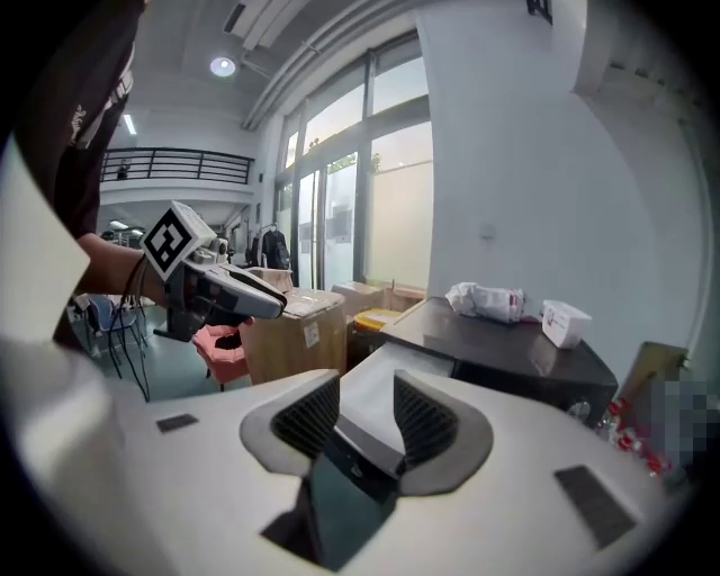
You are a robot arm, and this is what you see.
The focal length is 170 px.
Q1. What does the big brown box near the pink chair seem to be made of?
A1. It looks like cardboard.

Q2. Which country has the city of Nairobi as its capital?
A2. Nairobi is the capital of Kenya.

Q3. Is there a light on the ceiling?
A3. Yes, a round one.

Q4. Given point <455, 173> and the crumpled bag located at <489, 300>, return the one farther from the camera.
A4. point <455, 173>

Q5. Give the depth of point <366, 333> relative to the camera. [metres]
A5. 1.159m

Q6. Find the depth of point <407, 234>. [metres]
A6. 1.632m

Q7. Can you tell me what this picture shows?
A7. It's a fisheye view over a gripper's jaws in a high-ceilinged indoor space, with a person on the left holding a device with a black-and-white marker, and boxes, tall windows and a dark cabinet beyond.

